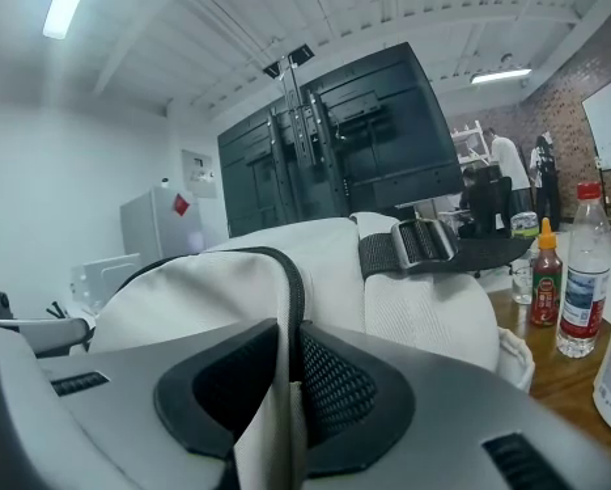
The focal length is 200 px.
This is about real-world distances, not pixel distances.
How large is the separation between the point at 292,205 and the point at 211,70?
2236mm

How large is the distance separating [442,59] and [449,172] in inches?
127.23

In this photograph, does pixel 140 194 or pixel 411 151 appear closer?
pixel 411 151

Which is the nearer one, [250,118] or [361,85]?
[361,85]

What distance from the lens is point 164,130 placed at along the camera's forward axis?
1.833 m

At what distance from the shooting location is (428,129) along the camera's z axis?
620 millimetres

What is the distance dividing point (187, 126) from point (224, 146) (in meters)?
1.565

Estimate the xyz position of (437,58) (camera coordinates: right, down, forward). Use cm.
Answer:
(204.9, -267.7, 189.5)

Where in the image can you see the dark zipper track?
[295, 283]

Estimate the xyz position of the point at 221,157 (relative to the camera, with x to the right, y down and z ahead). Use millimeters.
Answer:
(-540, -555, 1131)

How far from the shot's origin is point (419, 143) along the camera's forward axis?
25.31 inches

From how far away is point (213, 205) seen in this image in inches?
90.52

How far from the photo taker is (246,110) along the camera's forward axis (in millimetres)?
2437

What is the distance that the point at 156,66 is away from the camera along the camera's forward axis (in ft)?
4.064

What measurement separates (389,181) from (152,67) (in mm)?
2546

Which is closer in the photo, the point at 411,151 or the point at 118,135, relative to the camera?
the point at 411,151

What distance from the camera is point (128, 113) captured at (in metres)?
1.427

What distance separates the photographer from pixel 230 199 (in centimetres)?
112.4
